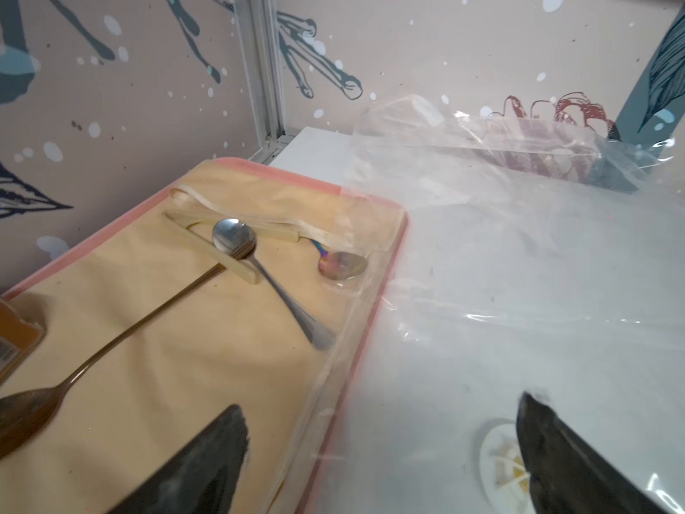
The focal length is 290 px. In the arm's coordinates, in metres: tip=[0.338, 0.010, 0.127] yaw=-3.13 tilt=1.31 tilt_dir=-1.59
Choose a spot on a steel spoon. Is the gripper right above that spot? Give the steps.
Steel spoon: pixel (231, 231)
Spot straight below the gripper: (360, 491)
Error right in the picture ~ -0.138 m
Error up in the picture ~ 0.184 m
Picture right, in the arm's axes = (cos(yaw), sin(yaw)) = (cos(-3.13), sin(-3.13)) = (-1.000, -0.012)
Picture up, in the arm's axes = (-sin(yaw), cos(yaw)) = (0.012, -1.000)
Move = error right * picture right + error up * picture up = -0.138 * (-1.000, -0.012) + 0.184 * (0.012, -1.000) = (0.140, -0.182) m
Target = tip + move = (0.338, 0.010) + (0.140, -0.182) = (0.478, -0.172) m
Distance to move = sqrt(0.140**2 + (-0.182)**2) = 0.230 m
Lined up (within 0.02 m)? 0.230 >= 0.02, so no
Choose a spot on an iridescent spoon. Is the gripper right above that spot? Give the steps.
Iridescent spoon: pixel (340, 264)
Spot straight below the gripper: (360, 491)
Error right in the picture ~ -0.030 m
Error up in the picture ~ 0.161 m
Picture right, in the arm's axes = (cos(yaw), sin(yaw)) = (cos(-3.13), sin(-3.13)) = (-1.000, -0.012)
Picture up, in the arm's axes = (-sin(yaw), cos(yaw)) = (0.012, -1.000)
Move = error right * picture right + error up * picture up = -0.030 * (-1.000, -0.012) + 0.161 * (0.012, -1.000) = (0.032, -0.161) m
Target = tip + move = (0.338, 0.010) + (0.032, -0.161) = (0.370, -0.151) m
Distance to move = sqrt(0.032**2 + (-0.161)**2) = 0.164 m
Lined up (within 0.02 m)? 0.164 >= 0.02, so no
